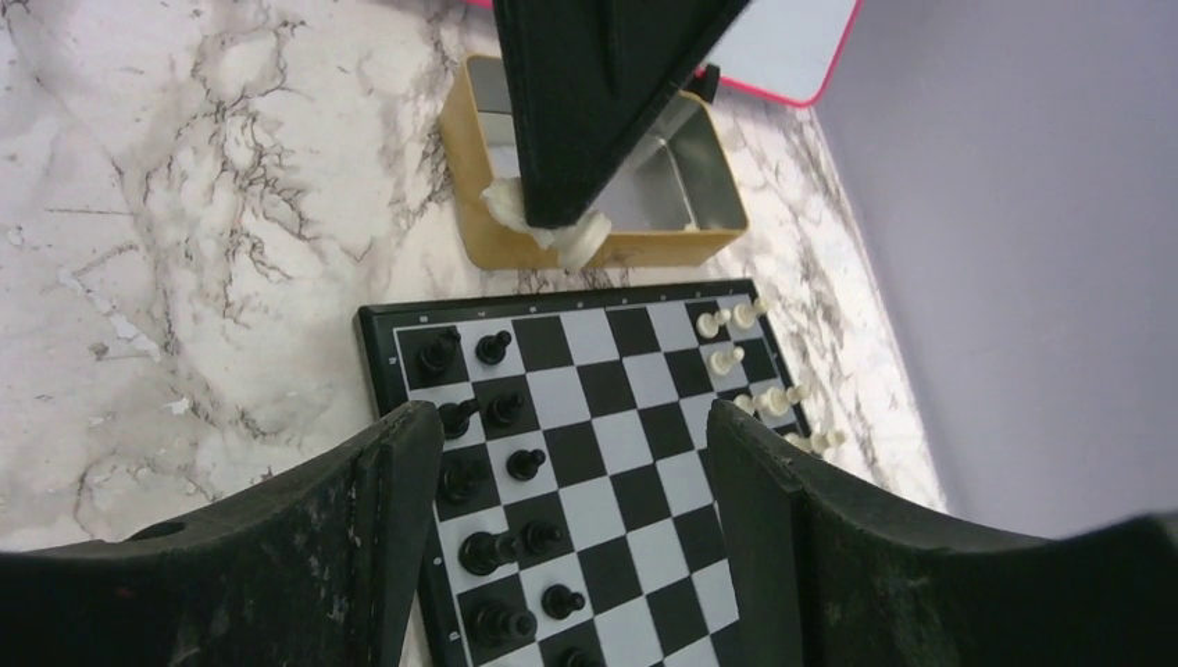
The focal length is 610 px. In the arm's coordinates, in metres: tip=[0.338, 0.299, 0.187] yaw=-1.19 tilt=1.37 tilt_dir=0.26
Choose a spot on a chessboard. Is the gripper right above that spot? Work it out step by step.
Chessboard: at (574, 378)
Going straight down, the gripper lands at: (392, 518)
Gap right in the picture ≈ 0.084 m
Gap up in the picture ≈ 0.081 m
Picture right, in the arm's axes = (cos(yaw), sin(yaw)) = (cos(-1.19), sin(-1.19)) = (0.372, -0.928)
Picture up, in the arm's axes = (-sin(yaw), cos(yaw)) = (0.928, 0.372)
Move = gap right × picture right + gap up × picture up = 0.084 × (0.372, -0.928) + 0.081 × (0.928, 0.372) = (0.106, -0.048) m
Target = tip + move = (0.338, 0.299) + (0.106, -0.048) = (0.444, 0.251) m
Length of the move = √(0.106² + (-0.048)²) = 0.116 m
Lined up (within 0.02 m)? 0.116 ≥ 0.02, so no
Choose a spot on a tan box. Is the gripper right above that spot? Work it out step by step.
Tan box: at (668, 200)
Going straight down, the gripper lands at: (392, 518)
Gap right in the picture ≈ 0.168 m
Gap up in the picture ≈ 0.248 m
Picture right, in the arm's axes = (cos(yaw), sin(yaw)) = (cos(-1.19), sin(-1.19)) = (0.372, -0.928)
Picture up, in the arm's axes = (-sin(yaw), cos(yaw)) = (0.928, 0.372)
Move = gap right × picture right + gap up × picture up = 0.168 × (0.372, -0.928) + 0.248 × (0.928, 0.372) = (0.293, -0.064) m
Target = tip + move = (0.338, 0.299) + (0.293, -0.064) = (0.631, 0.235) m
Length of the move = √(0.293² + (-0.064)²) = 0.300 m
Lined up (within 0.02 m)? 0.300 ≥ 0.02, so no
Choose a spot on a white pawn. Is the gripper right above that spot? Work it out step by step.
White pawn: at (713, 320)
Going straight down, the gripper lands at: (392, 518)
Gap right in the picture ≈ 0.184 m
Gap up in the picture ≈ 0.142 m
Picture right, in the arm's axes = (cos(yaw), sin(yaw)) = (cos(-1.19), sin(-1.19)) = (0.372, -0.928)
Picture up, in the arm's axes = (-sin(yaw), cos(yaw)) = (0.928, 0.372)
Move = gap right × picture right + gap up × picture up = 0.184 × (0.372, -0.928) + 0.142 × (0.928, 0.372) = (0.200, -0.118) m
Target = tip + move = (0.338, 0.299) + (0.200, -0.118) = (0.538, 0.181) m
Length of the move = √(0.200² + (-0.118)²) = 0.232 m
Lined up (within 0.02 m)? 0.232 ≥ 0.02, so no
